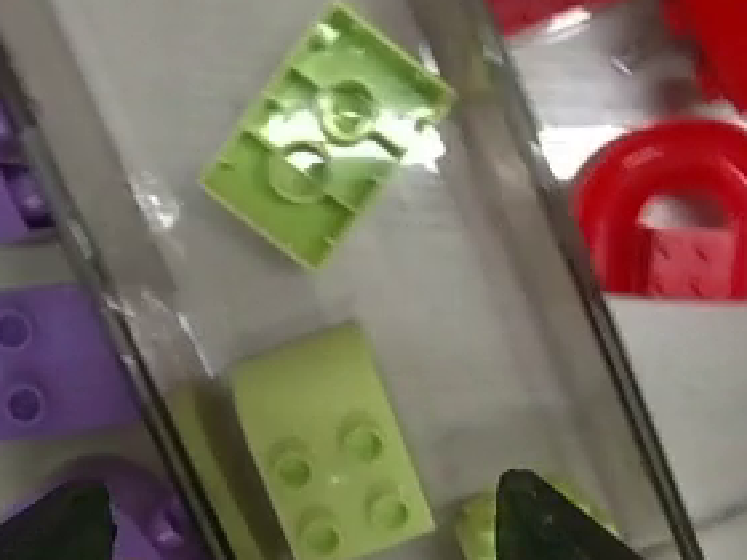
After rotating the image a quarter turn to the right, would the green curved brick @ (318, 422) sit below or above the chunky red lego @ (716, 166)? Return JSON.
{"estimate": "above"}
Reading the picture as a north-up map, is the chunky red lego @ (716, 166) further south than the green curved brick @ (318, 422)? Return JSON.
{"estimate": "no"}
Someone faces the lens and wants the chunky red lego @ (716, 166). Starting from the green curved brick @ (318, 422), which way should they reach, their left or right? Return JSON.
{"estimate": "left"}
